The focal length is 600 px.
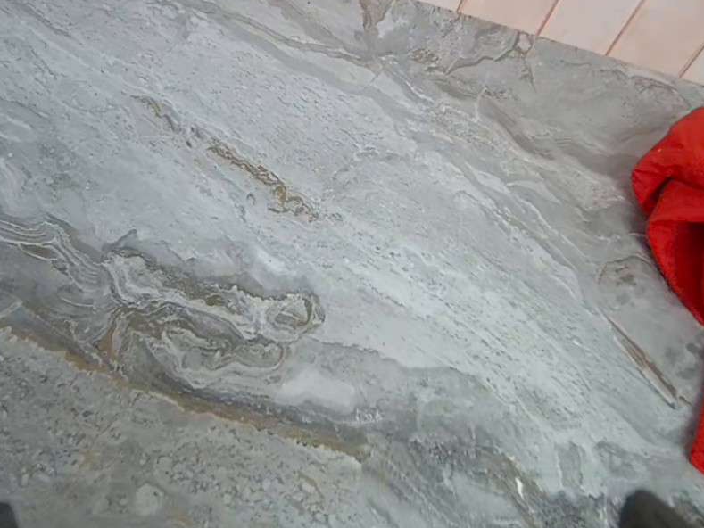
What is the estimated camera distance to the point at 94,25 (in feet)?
1.130

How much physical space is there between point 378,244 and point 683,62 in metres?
0.399

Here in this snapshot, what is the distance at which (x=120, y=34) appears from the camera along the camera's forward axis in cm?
34.8

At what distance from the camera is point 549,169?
40.4 centimetres

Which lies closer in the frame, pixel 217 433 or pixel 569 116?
pixel 217 433

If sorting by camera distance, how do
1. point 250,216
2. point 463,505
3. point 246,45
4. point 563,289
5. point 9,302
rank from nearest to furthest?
point 9,302 → point 463,505 → point 250,216 → point 563,289 → point 246,45

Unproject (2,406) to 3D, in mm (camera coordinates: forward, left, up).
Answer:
(228, 133, -49)

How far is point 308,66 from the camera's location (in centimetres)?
38.5

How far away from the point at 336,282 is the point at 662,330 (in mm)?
195

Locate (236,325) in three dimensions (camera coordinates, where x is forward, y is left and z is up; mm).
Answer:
(275, 53, -25)

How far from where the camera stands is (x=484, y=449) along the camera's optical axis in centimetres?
28.4

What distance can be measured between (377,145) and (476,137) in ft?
0.250

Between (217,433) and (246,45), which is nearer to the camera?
(217,433)

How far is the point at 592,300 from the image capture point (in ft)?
1.163

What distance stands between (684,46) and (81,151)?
516 millimetres

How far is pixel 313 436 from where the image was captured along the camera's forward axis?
261 mm

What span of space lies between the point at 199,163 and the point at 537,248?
7.93 inches

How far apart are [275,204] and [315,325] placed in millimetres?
68

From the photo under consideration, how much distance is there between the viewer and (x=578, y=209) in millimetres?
393

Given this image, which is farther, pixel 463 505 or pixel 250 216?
pixel 250 216

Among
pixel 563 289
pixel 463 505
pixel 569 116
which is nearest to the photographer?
pixel 463 505

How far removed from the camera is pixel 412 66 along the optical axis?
1.376 feet

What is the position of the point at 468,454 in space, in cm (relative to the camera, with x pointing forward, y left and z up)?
(28.0, -5.0, -7.6)
